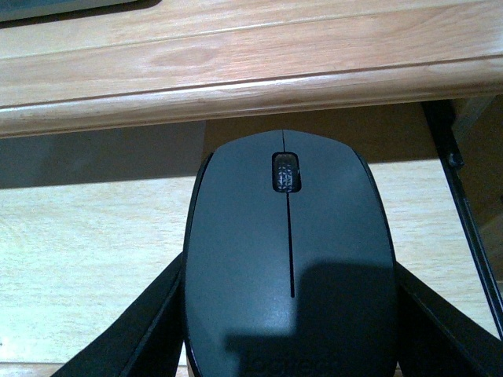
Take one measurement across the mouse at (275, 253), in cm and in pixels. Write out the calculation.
Real size: about 5.6 cm
Edge pixels: (183, 253), (394, 253)
Size in the image = 394 - 183 = 211 px
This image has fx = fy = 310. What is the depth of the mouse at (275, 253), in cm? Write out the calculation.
Depth = focal length * real size / size in the image = 310 * 5.6 / 211 = 8.2 cm
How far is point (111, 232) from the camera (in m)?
0.215
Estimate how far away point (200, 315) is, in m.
0.074
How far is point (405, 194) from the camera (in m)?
0.195
